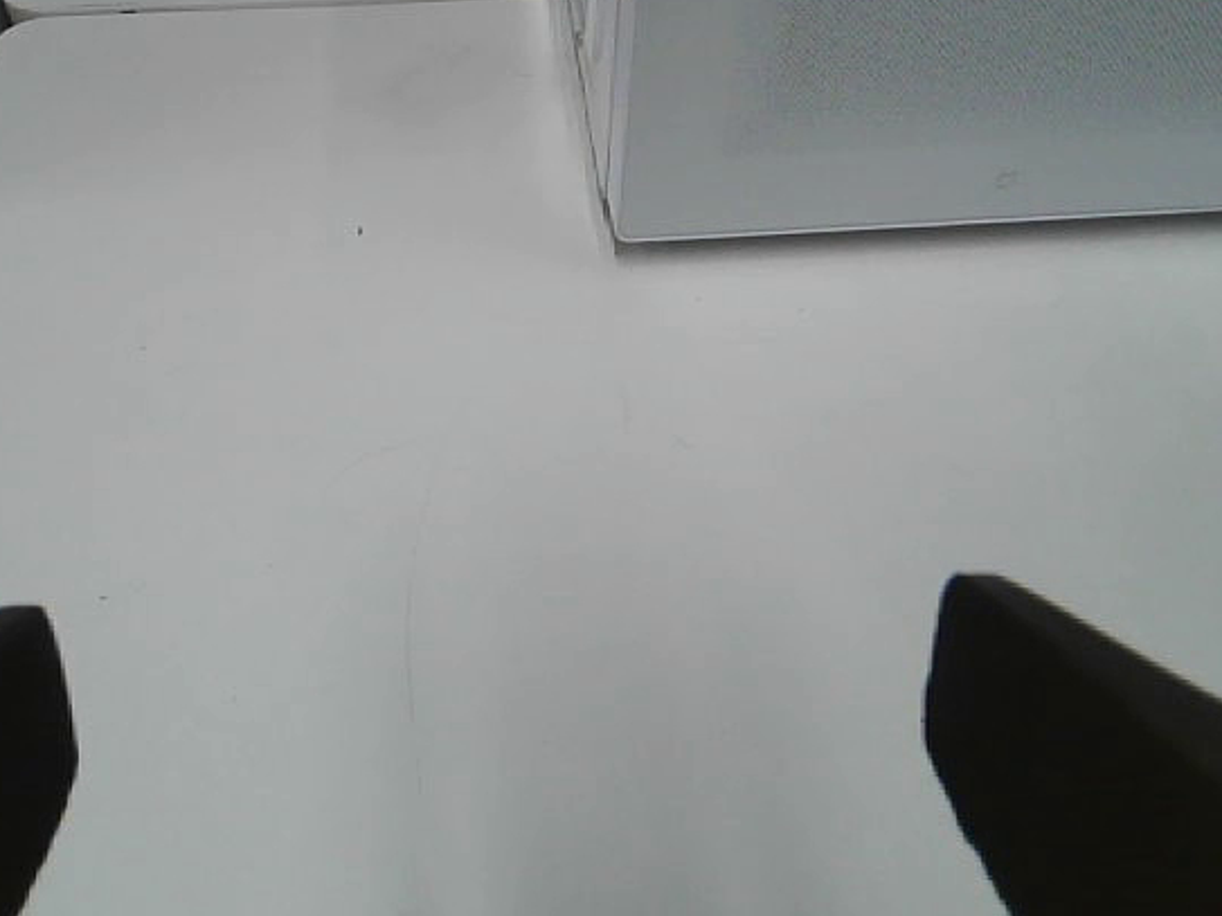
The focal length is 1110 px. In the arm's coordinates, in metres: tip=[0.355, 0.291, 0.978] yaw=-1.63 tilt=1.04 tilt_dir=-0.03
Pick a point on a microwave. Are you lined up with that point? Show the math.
Microwave: at (768, 100)
Going straight down, the gripper lands: below the picture
Offset right in the picture: about 0.107 m
Offset up in the picture: about 0.359 m
Picture right, in the arm's axes = (cos(yaw), sin(yaw)) = (cos(-1.63), sin(-1.63)) = (-0.059, -0.998)
Picture up, in the arm's axes = (-sin(yaw), cos(yaw)) = (0.998, -0.059)
Move = offset right * picture right + offset up * picture up = 0.107 * (-0.059, -0.998) + 0.359 * (0.998, -0.059) = (0.352, -0.128) m
Target = tip + move = (0.355, 0.291) + (0.352, -0.128) = (0.707, 0.163) m
Length of the move = sqrt(0.352^2 + (-0.128)^2) = 0.375 m
Lined up (within 0.02 m)? 0.375 >= 0.02, so no
